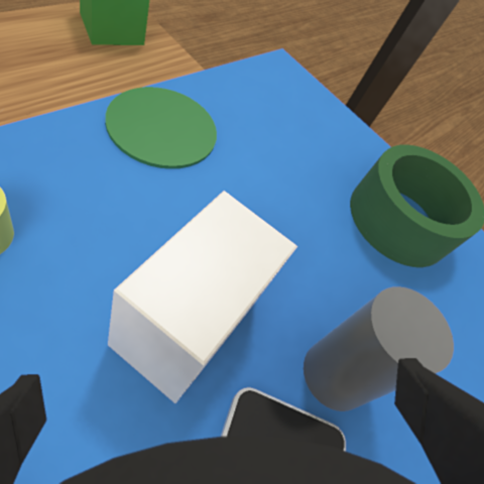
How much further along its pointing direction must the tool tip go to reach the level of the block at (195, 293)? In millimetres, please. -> roughly 82 mm
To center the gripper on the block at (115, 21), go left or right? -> left
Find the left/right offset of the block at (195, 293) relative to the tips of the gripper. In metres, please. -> 0.012 m to the left
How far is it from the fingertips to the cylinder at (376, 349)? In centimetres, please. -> roughly 11.7 cm
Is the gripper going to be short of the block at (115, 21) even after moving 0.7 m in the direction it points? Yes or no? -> no
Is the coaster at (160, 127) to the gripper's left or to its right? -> left
